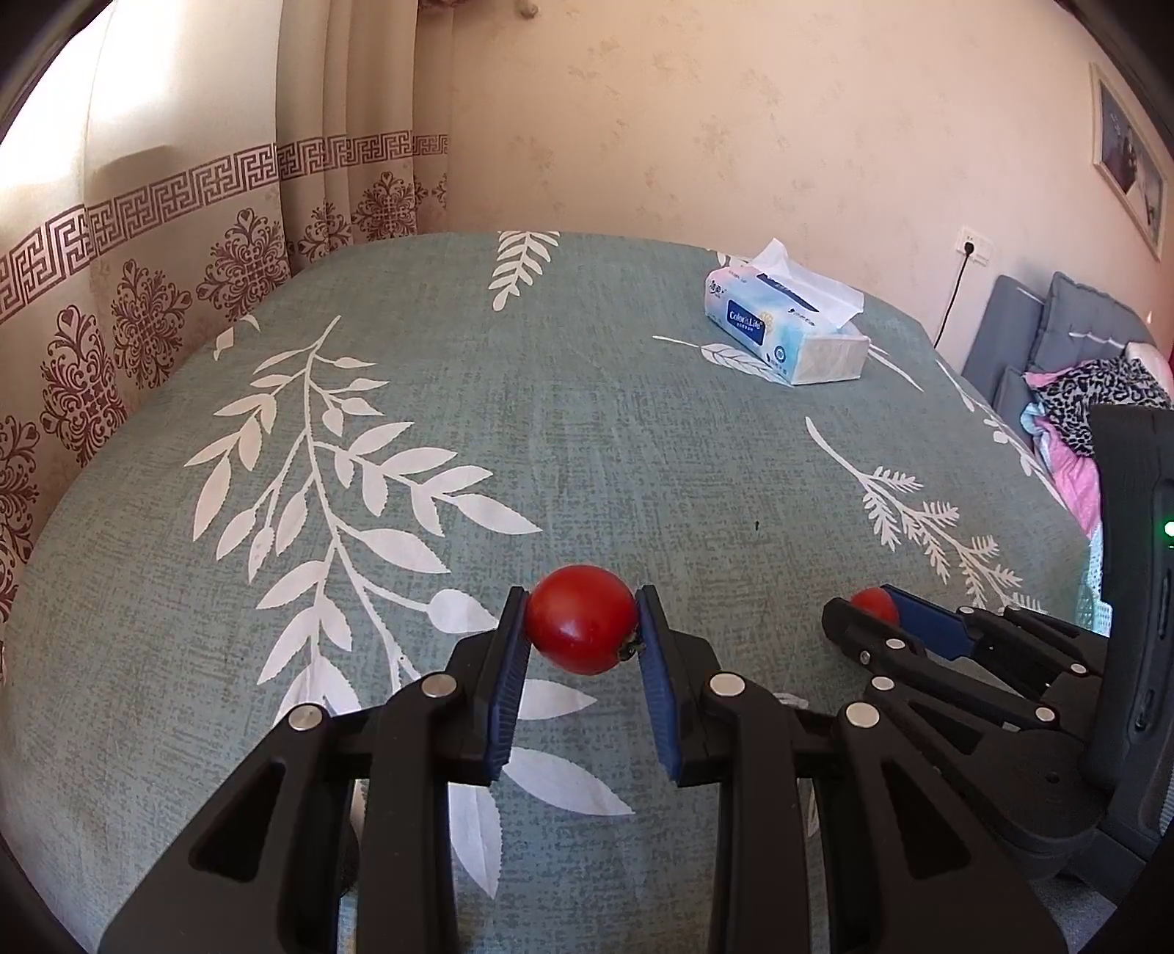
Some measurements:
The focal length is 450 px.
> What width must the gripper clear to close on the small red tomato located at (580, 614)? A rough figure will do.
Width-wise, the small red tomato located at (580, 614) comes in at 3 cm.
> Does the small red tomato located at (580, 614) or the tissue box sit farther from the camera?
Depth comparison of the small red tomato located at (580, 614) and the tissue box: the farther is the tissue box.
